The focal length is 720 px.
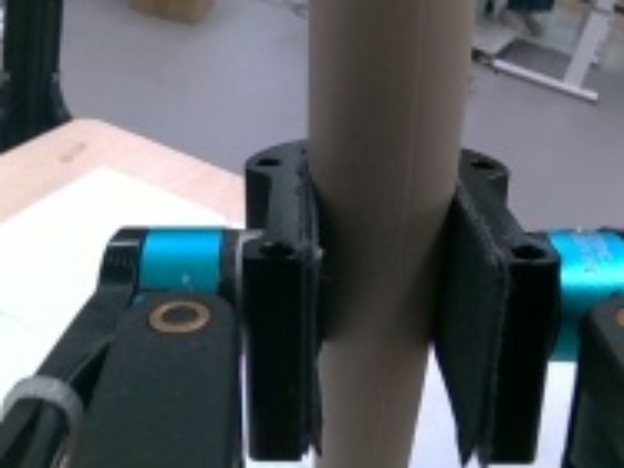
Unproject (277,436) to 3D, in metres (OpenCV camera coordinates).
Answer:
(-0.004, 0.023, 0.086)

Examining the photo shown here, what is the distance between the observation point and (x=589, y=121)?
3.105 metres

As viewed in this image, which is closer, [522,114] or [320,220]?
[320,220]

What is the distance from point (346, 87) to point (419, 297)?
3.0 cm

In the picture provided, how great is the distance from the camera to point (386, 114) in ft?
0.274

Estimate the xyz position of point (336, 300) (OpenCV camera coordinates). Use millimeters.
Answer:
(3, 9, 97)

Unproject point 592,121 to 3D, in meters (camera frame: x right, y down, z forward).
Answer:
(1.219, -0.494, 3.120)

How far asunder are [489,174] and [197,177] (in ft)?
1.912

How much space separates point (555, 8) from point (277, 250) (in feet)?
16.279

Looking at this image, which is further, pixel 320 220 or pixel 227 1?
pixel 227 1

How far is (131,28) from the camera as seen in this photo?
9.019 feet

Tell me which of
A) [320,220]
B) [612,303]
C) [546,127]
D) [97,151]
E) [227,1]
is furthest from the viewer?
[227,1]

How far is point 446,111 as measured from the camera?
0.085 meters

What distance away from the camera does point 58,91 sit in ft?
4.643

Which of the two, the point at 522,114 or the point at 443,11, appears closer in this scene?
the point at 443,11

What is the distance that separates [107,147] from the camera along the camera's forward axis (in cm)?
68.6

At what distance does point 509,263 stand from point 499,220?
1.1 cm

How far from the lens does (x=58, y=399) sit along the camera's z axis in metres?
0.066

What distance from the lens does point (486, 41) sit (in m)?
3.645

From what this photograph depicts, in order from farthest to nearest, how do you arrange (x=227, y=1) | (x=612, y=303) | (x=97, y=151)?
(x=227, y=1)
(x=97, y=151)
(x=612, y=303)

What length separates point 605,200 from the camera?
7.964 feet

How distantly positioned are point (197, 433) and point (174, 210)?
550 mm

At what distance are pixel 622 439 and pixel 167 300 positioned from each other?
4.4cm
